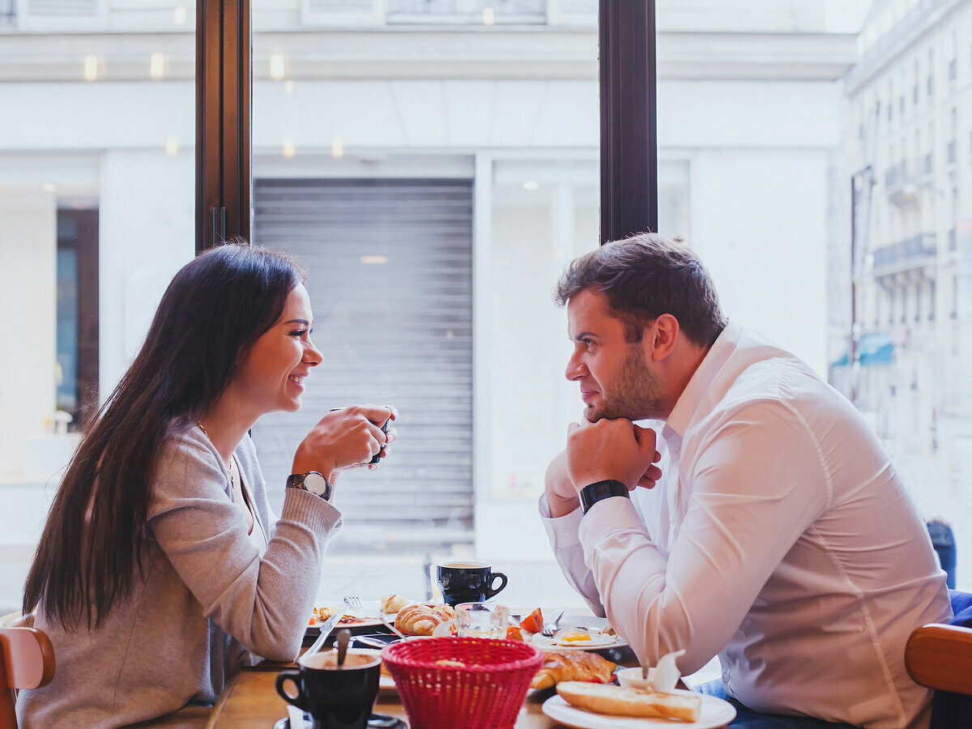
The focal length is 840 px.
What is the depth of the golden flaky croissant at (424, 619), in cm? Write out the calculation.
Endpoints: (395, 619), (454, 619)
Physical size ~ 10.4 cm
Apparent size = 454 - 395 = 59 px
Depth = focal length * physical size / apparent size = 840 * 10.4 / 59 = 148.1 cm
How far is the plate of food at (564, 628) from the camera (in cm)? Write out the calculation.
Endpoints: (508, 625), (612, 628)
Physical size ~ 18.0 cm
Apparent size = sqrt((612 - 508)**2 + (628 - 625)**2) = 104 px
Depth = focal length * physical size / apparent size = 840 * 18.0 / 104 = 145.4 cm
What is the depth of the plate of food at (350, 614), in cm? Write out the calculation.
Endpoints: (310, 616), (379, 612)
Physical size ~ 13.5 cm
Apparent size = sqrt((379 - 310)**2 + (616 - 612)**2) = 69 px
Depth = focal length * physical size / apparent size = 840 * 13.5 / 69 = 164.3 cm
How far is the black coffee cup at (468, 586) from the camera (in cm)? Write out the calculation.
Endpoints: (439, 589), (507, 576)
Physical size ~ 13.1 cm
Apparent size = sqrt((507 - 439)**2 + (589 - 576)**2) = 69 px
Depth = focal length * physical size / apparent size = 840 * 13.1 / 69 = 159.5 cm
